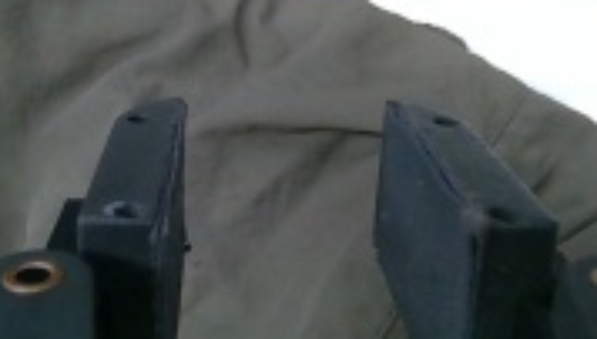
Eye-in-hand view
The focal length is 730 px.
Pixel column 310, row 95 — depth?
17.5 cm
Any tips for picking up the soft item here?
Pinch a raised fold
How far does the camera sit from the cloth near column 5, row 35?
21.3 cm
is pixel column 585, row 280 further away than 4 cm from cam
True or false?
true
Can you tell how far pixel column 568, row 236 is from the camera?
16.3 cm
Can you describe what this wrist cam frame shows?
Two dark gripper jaws are open over a wrinkled grey-green cloth, with a bright white area at the top right.
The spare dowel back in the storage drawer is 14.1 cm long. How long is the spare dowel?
14.1 cm
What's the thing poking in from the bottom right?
A black gripper jaw
